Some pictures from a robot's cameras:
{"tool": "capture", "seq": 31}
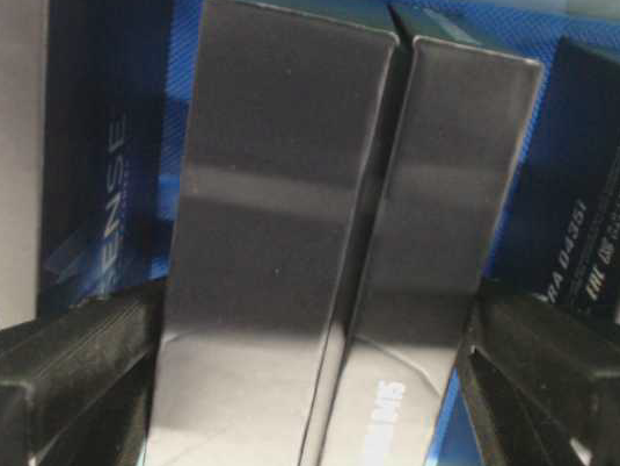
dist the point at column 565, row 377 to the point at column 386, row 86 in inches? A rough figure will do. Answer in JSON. {"estimate_in": 2}
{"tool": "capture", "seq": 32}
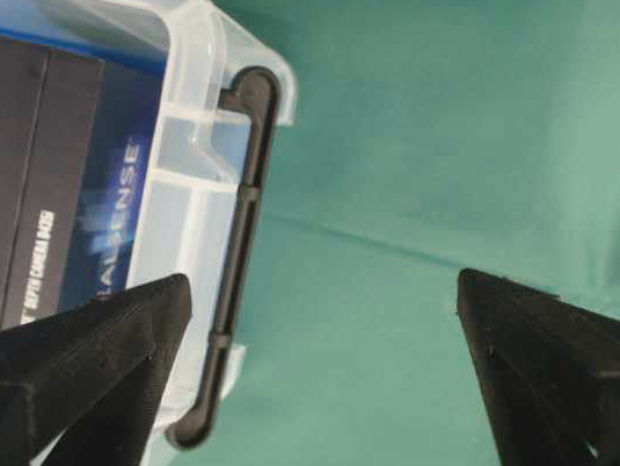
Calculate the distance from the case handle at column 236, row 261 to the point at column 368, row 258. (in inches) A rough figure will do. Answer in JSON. {"estimate_in": 4}
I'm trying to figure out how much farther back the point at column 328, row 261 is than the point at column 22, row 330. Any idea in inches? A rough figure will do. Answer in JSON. {"estimate_in": 11}
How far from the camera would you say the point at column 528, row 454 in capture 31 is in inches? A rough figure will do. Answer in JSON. {"estimate_in": 5}
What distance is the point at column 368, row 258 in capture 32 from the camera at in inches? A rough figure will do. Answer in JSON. {"estimate_in": 15}
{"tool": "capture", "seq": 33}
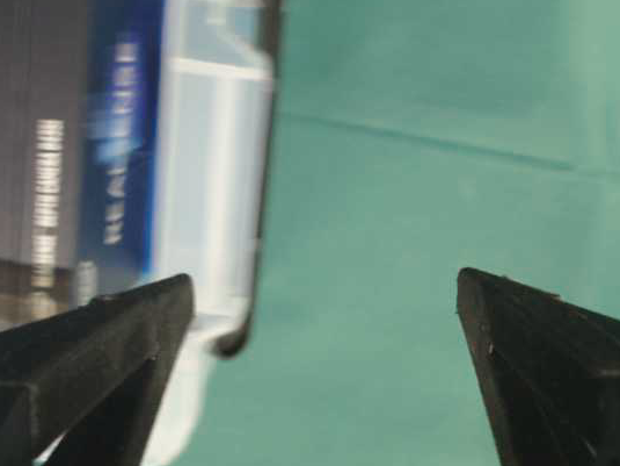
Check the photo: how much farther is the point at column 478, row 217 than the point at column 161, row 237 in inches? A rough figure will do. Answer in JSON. {"estimate_in": 6}
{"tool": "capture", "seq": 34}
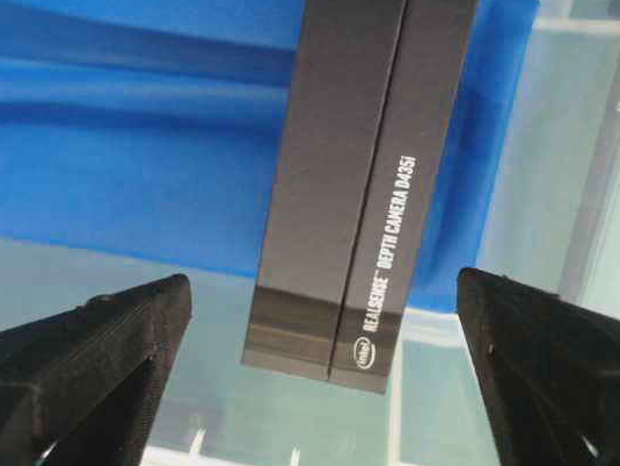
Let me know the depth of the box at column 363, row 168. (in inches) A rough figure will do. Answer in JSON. {"estimate_in": 10}
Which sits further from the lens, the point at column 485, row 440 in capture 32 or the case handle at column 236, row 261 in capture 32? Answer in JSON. {"estimate": "point at column 485, row 440 in capture 32"}
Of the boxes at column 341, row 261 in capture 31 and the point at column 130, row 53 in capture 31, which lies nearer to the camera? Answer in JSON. {"estimate": "boxes at column 341, row 261 in capture 31"}
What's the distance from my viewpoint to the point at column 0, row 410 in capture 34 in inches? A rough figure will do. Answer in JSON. {"estimate_in": 3}
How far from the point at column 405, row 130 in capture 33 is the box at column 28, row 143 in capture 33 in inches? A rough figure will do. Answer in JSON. {"estimate_in": 7}
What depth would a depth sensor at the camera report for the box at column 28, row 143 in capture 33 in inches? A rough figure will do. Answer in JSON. {"estimate_in": 10}
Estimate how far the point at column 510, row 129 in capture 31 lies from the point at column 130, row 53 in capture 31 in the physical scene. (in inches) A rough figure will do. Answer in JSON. {"estimate_in": 4}
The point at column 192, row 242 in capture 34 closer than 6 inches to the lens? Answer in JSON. {"estimate": false}
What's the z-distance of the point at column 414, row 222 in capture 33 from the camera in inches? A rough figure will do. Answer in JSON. {"estimate_in": 15}
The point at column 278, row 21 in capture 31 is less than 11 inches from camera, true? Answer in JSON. {"estimate": true}
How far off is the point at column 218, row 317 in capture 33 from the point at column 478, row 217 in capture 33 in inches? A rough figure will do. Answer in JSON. {"estimate_in": 8}
